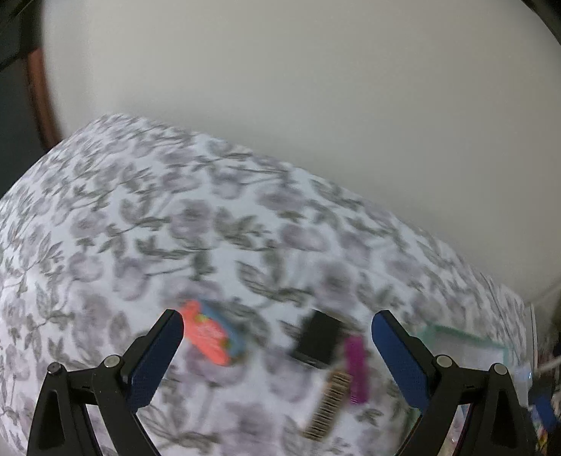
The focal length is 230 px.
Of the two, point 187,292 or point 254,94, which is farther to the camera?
point 254,94

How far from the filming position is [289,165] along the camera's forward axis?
0.41 m

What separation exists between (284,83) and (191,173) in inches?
8.33

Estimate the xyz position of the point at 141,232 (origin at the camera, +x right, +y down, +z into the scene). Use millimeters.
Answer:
(-184, 3, 270)

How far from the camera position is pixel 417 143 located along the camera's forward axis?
30.4cm

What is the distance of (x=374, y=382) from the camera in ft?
0.68

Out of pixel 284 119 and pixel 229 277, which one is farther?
pixel 284 119

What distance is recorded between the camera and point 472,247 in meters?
0.35

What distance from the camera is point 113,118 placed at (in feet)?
1.49

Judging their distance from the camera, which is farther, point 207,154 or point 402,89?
point 207,154

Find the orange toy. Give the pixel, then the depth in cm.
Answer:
(210, 336), 19.4 cm

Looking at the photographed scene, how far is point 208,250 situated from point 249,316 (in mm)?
95

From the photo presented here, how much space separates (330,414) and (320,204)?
0.945ft

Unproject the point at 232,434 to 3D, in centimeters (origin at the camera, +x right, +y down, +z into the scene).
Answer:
(-4.4, 19.3, 15.2)

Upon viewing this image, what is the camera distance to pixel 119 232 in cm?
26.3

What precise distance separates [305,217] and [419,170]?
8.26 inches

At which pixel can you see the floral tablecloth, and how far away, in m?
(155, 229), 0.278 m

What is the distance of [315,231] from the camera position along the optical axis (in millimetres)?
323

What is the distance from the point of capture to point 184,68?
360 millimetres
